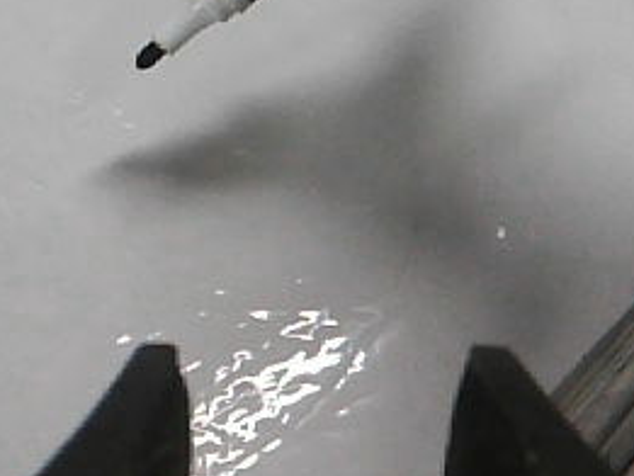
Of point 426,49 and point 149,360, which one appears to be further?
point 426,49

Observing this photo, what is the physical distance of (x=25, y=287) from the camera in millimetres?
272

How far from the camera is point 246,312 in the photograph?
0.305 metres

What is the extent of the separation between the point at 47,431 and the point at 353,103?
143 millimetres

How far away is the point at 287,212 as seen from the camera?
1.068 ft

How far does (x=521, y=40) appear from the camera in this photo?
1.381ft

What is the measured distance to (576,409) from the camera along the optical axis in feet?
1.184

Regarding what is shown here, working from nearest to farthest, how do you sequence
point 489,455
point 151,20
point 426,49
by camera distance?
point 489,455
point 151,20
point 426,49

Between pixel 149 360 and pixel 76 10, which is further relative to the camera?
pixel 76 10

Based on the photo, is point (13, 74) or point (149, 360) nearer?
point (149, 360)

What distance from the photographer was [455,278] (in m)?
0.353

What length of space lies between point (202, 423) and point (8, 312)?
2.04 inches

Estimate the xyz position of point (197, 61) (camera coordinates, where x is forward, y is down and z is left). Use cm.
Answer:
(32.8, -4.9, 3.3)

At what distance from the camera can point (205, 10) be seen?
0.271 m

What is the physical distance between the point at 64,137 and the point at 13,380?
0.063 meters

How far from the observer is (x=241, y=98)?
332 mm

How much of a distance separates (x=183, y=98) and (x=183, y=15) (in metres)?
0.047

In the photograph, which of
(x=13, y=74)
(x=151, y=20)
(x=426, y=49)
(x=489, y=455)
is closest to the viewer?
(x=489, y=455)

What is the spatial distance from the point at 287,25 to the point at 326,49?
15 millimetres

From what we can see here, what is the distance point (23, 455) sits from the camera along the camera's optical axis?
257mm

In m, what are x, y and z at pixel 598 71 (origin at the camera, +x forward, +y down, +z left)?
(0.440, -0.062, -0.105)

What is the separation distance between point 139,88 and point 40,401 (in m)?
0.089

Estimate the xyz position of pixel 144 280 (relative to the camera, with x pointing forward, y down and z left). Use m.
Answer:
(0.291, 0.010, 0.041)
